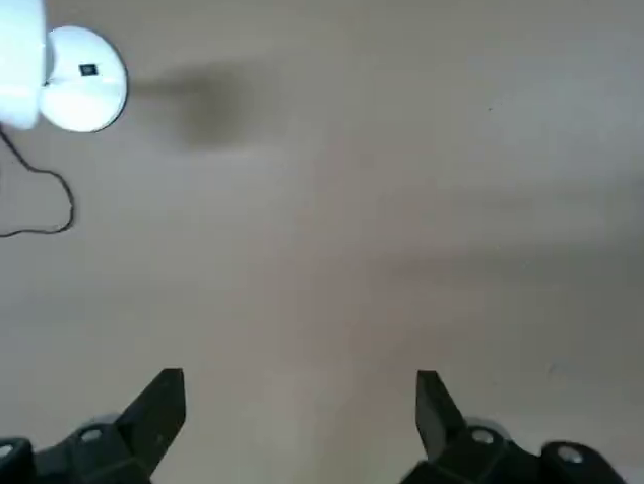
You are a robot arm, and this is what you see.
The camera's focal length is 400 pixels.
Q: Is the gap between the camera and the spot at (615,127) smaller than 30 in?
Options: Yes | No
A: Yes
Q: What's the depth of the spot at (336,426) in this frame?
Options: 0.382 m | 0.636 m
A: 0.636 m
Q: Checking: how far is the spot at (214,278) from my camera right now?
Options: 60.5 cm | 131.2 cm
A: 60.5 cm
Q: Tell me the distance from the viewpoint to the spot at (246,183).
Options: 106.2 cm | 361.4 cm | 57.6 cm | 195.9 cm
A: 57.6 cm
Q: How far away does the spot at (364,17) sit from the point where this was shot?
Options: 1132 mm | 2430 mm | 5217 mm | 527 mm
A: 527 mm
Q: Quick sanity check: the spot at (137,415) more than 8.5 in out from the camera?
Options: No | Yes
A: No
